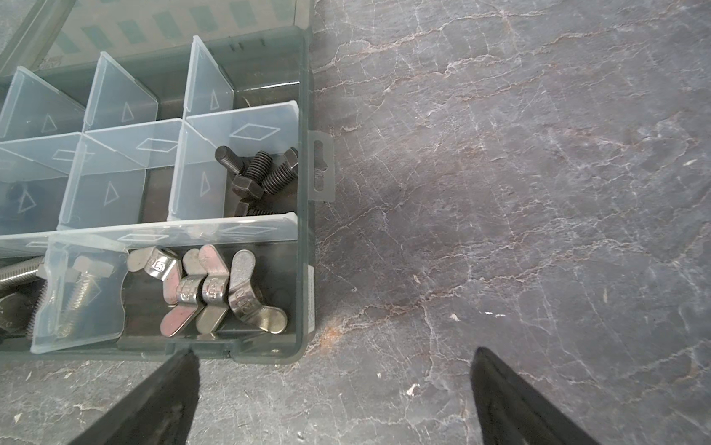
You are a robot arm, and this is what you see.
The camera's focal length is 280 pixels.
From where the picture was taken, the grey stone-patterned table at (550, 185) is about twenty centimetres away.
From where the picture was taken, the spot at pixel (216, 302) is about eighteen centimetres away.
From where the picture was taken, the spot at pixel (18, 274) is about nineteen centimetres away.
From where the picture was taken, the spot at pixel (391, 397) is about seventeen centimetres away.
From where the picture was taken, the spot at pixel (504, 354) is about eighteen centimetres away.
